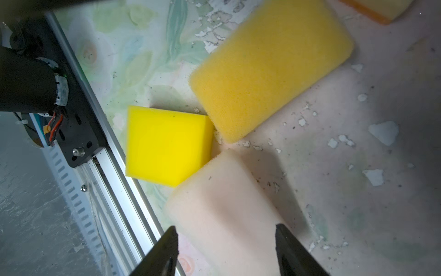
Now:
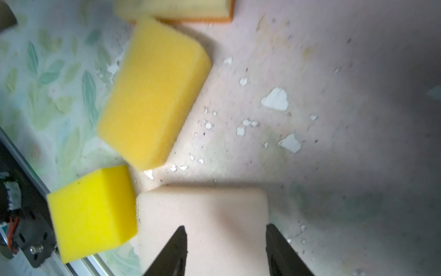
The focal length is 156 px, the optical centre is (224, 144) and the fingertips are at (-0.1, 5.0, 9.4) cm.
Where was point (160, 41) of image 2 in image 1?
[307, 15]
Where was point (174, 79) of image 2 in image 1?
[307, 67]
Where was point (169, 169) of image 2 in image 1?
[241, 143]
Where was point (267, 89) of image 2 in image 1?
[382, 117]
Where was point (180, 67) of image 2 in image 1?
[321, 57]
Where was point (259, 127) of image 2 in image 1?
[354, 148]
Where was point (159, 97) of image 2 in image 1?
[280, 77]
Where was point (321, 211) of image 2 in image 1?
[368, 239]
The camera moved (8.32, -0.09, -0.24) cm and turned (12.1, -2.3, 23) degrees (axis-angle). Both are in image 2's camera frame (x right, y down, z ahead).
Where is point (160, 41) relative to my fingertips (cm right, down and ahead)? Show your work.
In image 1: (307, 15)
Lens distortion: small
Without the rotation = (307, 15) rotated by (-12.1, 2.3, -23) degrees = (258, 42)
Shift in x = 258 - 160 = 98 px
Pixels from centre = 258 - 224 = 34 px
Depth = (focal length · move right - pixels from centre · move ahead) / shift = (156 · 8.32 - 34 · (-0.24)) / 98 = (1297.92 - (-8.16)) / 98 = 1306.08 / 98 = 13.3 cm
Right of the camera ≈ -5.5 cm
Down from the camera ≈ -8.2 cm
From the fingertips = (right, down, depth) - fingertips = (-5.5, -8.2, 13.3) - (-0.1, 5.0, 9.4) = (-5.4, -13.2, 3.9) cm
Between the fingers? no
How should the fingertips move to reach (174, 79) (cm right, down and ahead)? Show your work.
In image 1: (307, 67)
Lens distortion: small
Without the rotation = (307, 67) rotated by (-12.1, 2.3, -23) degrees = (279, 78)
Shift in x = 279 - 174 = 105 px
Pixels from centre = 279 - 224 = 55 px
Depth = (focal length · move right - pixels from centre · move ahead) / shift = (156 · 8.32 - 55 · (-0.24)) / 105 = (1297.92 - (-13.2)) / 105 = 1311.12 / 105 = 12.5 cm
Right of the camera ≈ -4.0 cm
Down from the camera ≈ -4.9 cm
From the fingertips = (right, down, depth) - fingertips = (-4.0, -4.9, 12.5) - (-0.1, 5.0, 9.4) = (-3.9, -9.9, 3.1) cm
Between the fingers? no
